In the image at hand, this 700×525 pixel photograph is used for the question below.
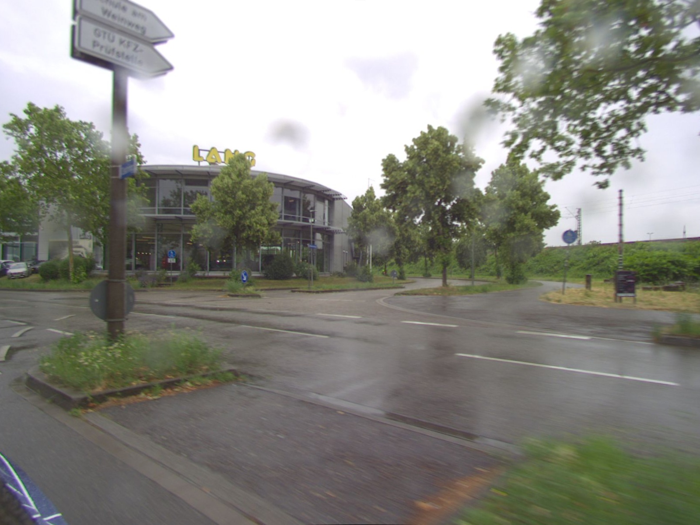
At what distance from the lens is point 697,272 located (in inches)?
1345

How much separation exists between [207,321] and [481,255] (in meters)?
62.4

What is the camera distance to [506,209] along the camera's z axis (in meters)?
33.5

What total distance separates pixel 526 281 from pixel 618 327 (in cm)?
2623

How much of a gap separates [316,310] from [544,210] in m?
25.4

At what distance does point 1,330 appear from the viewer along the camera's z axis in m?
10.4

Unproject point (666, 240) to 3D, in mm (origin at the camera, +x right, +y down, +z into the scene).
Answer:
(42102, -2866, 56823)

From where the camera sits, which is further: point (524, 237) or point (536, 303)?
point (524, 237)

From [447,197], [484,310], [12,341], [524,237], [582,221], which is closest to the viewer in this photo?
[12,341]

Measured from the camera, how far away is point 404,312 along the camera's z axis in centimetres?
1295

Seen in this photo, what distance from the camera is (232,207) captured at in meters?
31.9

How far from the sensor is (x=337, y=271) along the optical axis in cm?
5386

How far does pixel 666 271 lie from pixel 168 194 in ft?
156

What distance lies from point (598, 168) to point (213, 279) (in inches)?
1258

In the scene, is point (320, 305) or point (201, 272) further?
point (201, 272)

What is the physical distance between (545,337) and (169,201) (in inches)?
2117

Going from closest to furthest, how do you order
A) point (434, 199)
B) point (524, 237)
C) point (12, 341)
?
1. point (12, 341)
2. point (434, 199)
3. point (524, 237)

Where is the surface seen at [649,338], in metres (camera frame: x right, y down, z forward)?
(5.65, 1.40, 8.07)

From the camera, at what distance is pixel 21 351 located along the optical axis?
25.9 ft

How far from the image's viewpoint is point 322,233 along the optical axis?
48.2m

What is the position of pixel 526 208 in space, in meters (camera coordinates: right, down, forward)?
(14.62, -4.33, 35.64)

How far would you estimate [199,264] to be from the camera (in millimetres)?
40101

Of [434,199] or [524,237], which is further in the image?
[524,237]
